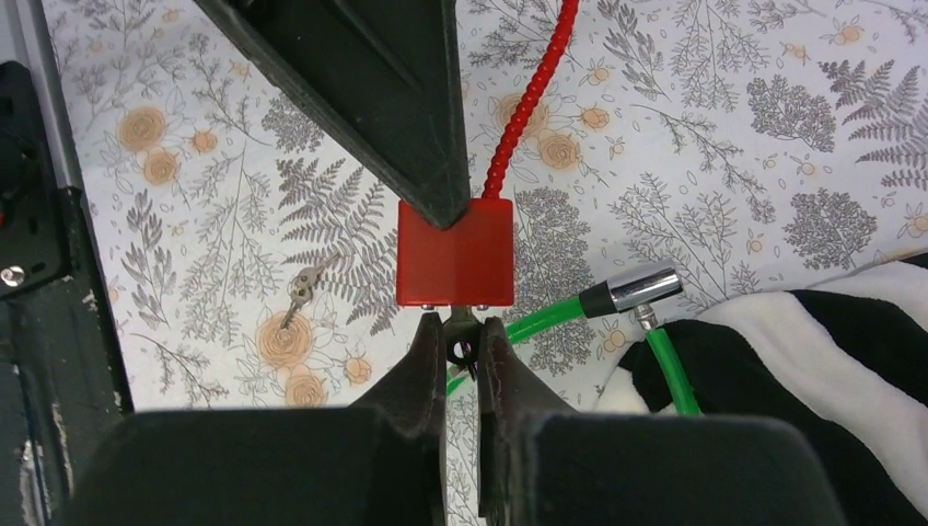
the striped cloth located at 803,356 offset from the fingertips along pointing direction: 5.0 centimetres.
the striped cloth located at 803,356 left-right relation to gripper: Right.
